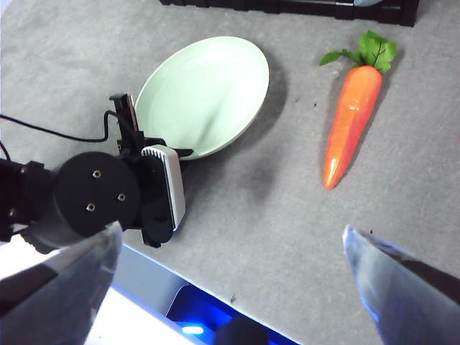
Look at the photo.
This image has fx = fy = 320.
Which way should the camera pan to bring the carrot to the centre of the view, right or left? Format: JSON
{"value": "right"}
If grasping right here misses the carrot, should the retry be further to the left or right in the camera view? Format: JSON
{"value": "right"}
